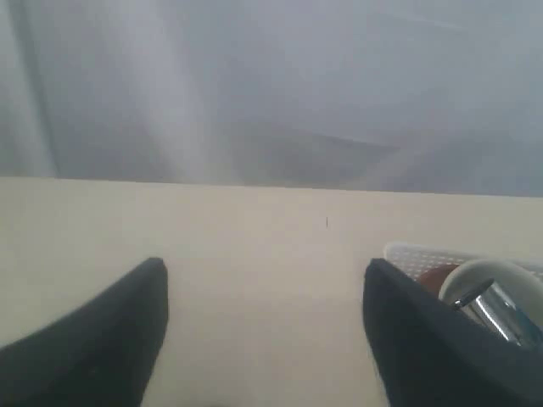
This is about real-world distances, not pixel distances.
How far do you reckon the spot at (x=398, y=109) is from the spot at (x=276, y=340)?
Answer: Approximately 544mm
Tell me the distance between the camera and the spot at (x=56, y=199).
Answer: Approximately 599mm
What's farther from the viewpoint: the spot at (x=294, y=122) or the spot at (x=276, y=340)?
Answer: The spot at (x=294, y=122)
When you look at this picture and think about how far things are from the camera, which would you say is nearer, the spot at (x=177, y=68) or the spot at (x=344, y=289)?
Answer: The spot at (x=344, y=289)
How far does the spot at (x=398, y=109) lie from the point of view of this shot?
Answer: Approximately 831mm
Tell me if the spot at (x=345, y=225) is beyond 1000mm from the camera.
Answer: No
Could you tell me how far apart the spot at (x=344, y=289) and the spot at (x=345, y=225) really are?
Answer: Approximately 125mm
